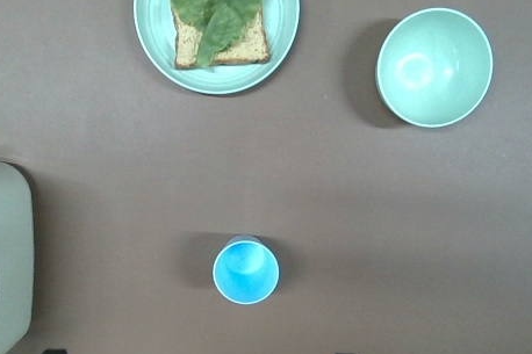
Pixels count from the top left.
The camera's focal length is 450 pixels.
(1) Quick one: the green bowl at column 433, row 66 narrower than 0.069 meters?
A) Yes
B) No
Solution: B)
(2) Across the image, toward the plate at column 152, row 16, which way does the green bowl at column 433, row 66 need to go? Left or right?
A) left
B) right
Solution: A)
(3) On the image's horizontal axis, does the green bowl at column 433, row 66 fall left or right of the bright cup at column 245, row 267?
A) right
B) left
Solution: A)
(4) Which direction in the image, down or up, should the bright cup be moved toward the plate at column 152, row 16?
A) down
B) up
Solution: B)
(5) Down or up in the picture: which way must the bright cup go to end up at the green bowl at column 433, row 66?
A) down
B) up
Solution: B)
